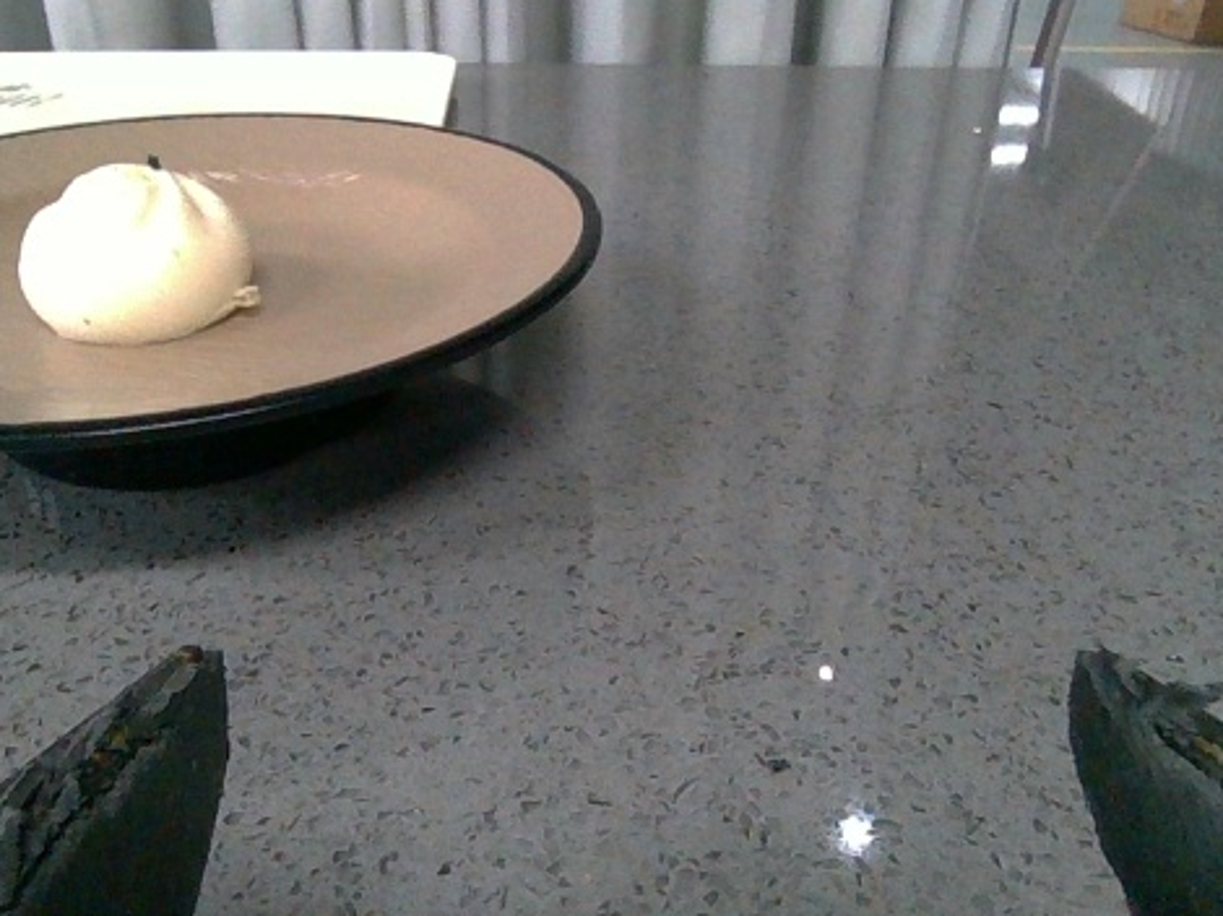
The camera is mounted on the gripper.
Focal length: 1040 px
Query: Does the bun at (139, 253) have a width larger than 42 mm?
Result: yes
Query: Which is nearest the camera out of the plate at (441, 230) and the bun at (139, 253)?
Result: the bun
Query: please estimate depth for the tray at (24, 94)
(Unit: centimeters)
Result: about 59.1 cm
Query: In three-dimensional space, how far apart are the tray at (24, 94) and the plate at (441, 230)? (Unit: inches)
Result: about 16.0 in
